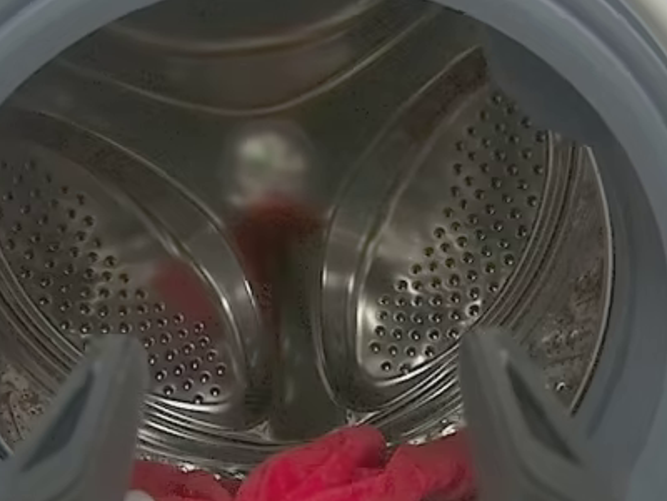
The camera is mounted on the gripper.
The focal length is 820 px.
Query: Depth estimate for the spot at pixel 299,179, please. Report lengths in mm. Roughly is fine.
Result: Approximately 624mm.
Query: Depth estimate for the spot at pixel 564,52, please. Report lengths in mm. Roughly is fine.
Result: Approximately 256mm.
Query: Depth estimate for the spot at pixel 626,359, please. Report lengths in mm. Roughly is fine.
Result: Approximately 332mm.
Query: Depth estimate for the spot at pixel 329,318, please. Report lengths in mm. Roughly is fine.
Result: Approximately 659mm.
Query: Depth estimate for the spot at pixel 75,159, please. Report lengths in mm. Roughly is fine.
Result: Approximately 584mm.
Query: Depth estimate for the spot at pixel 67,126, please. Report lengths in mm. Roughly is fine.
Result: Approximately 571mm.
Query: The spot at pixel 237,119 is how far from the camera? Report lengths in mm. Roughly is fine.
Result: 595mm or so.
